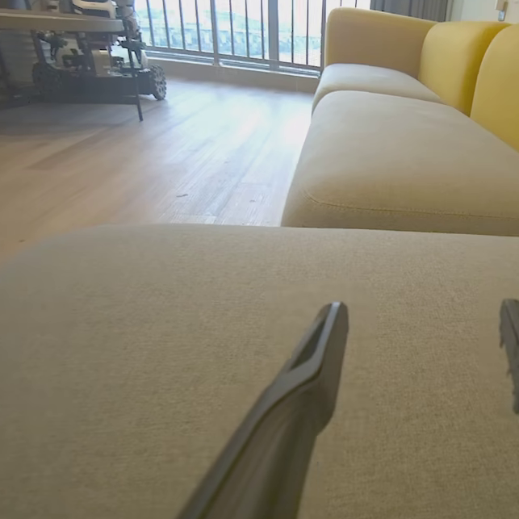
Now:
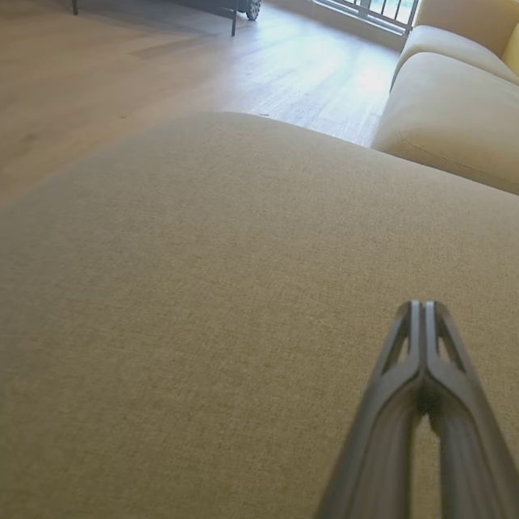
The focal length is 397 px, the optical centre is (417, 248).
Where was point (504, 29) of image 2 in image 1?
[413, 49]
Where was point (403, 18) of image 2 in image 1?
[314, 61]
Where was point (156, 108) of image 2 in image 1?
[60, 221]
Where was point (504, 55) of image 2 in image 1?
[419, 74]
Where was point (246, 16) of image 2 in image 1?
[154, 97]
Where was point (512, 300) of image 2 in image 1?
[427, 407]
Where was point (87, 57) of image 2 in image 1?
out of view
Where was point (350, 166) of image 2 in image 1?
[220, 266]
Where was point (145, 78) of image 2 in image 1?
[46, 191]
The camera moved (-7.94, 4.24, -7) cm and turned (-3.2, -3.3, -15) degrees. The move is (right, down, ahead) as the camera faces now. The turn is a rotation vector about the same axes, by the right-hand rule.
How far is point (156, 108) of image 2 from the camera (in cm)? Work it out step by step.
In image 1: (60, 221)
Lens distortion: too large to triangulate
Depth by eye ≈ 117.9 cm
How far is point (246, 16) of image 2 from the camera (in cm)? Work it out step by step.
In image 1: (154, 97)
Lens distortion: too large to triangulate
Depth by eye ≈ 235.7 cm
